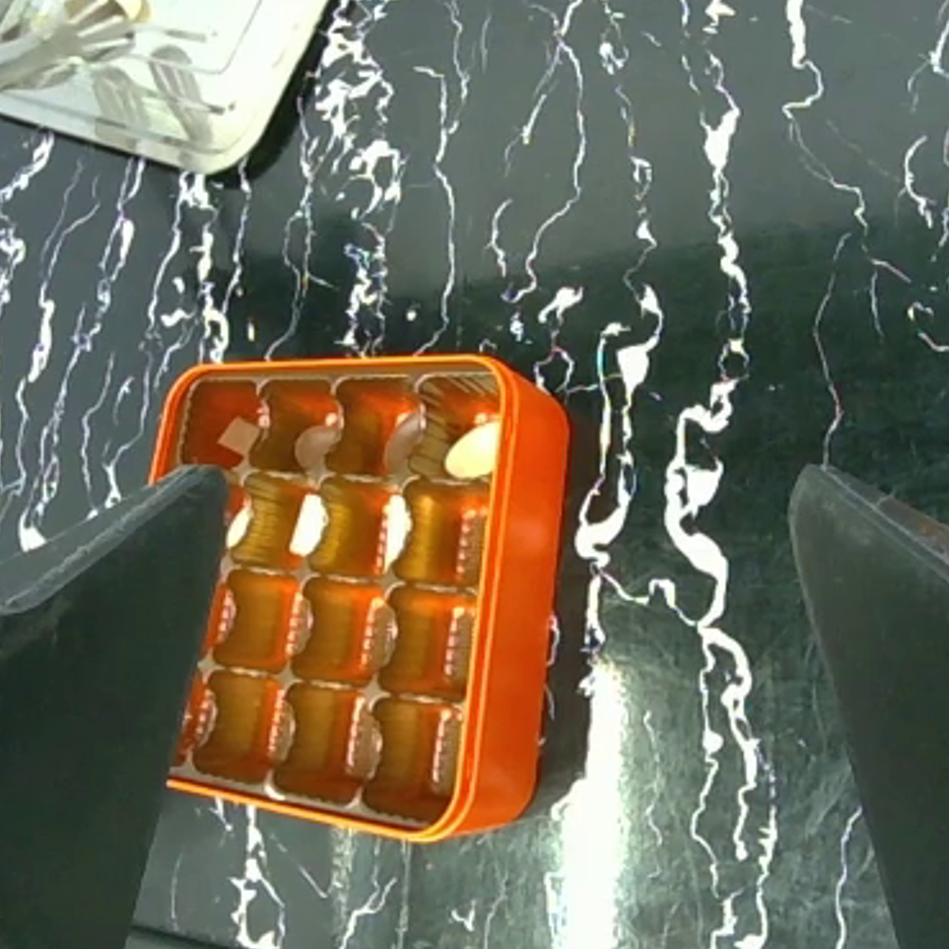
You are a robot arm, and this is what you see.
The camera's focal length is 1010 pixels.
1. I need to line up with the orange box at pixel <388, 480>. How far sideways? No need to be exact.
My estimate is 5 centimetres to the left.
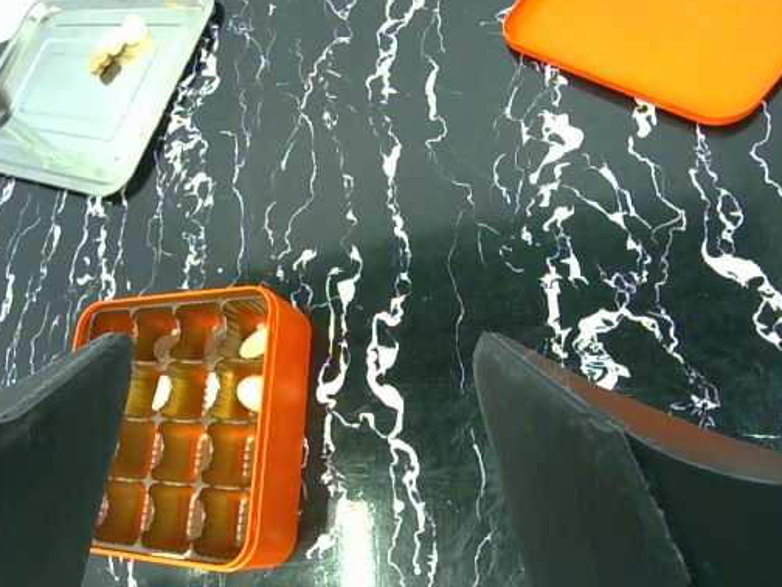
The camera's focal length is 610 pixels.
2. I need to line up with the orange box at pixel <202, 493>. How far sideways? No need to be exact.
My estimate is 7 centimetres to the left.
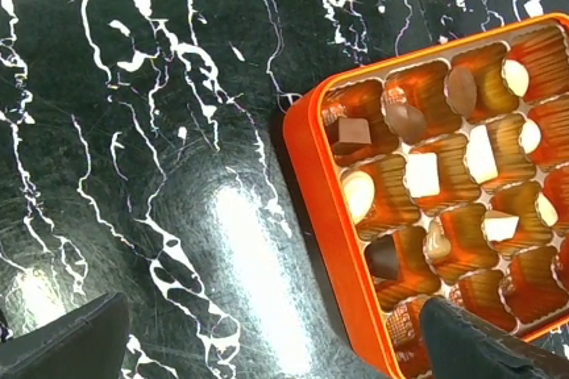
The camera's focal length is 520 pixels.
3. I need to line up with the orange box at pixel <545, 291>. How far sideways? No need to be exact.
My estimate is 18 centimetres to the right.
